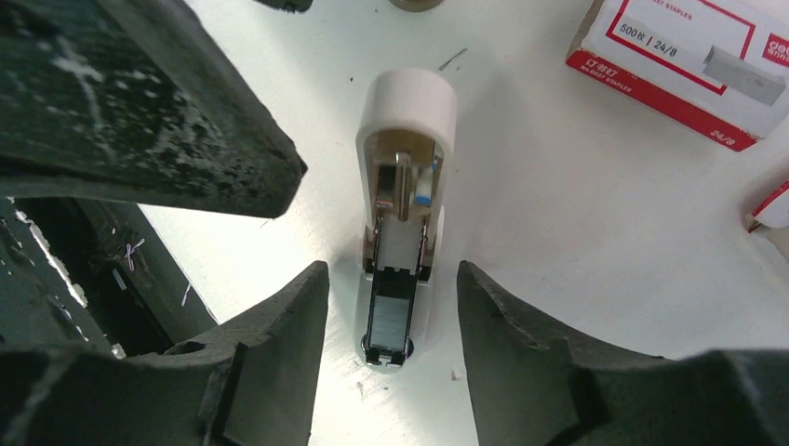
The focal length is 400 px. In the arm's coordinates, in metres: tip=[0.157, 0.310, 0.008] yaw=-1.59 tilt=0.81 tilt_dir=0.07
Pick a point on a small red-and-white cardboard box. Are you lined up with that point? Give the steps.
Small red-and-white cardboard box: at (691, 55)
Spot straight below the gripper: (393, 269)
Offset right in the picture ≈ 0.097 m
Offset up in the picture ≈ 0.073 m
Picture right, in the arm's axes = (cos(yaw), sin(yaw)) = (cos(-1.59), sin(-1.59)) = (-0.019, -1.000)
Picture up, in the arm's axes = (-sin(yaw), cos(yaw)) = (1.000, -0.019)
Move = offset right * picture right + offset up * picture up = 0.097 * (-0.019, -1.000) + 0.073 * (1.000, -0.019) = (0.071, -0.098) m
New position = tip + move = (0.157, 0.310) + (0.071, -0.098) = (0.228, 0.212) m
Length of the move = sqrt(0.071^2 + (-0.098)^2) = 0.121 m
Lined up (within 0.02 m)? 0.121 >= 0.02, so no
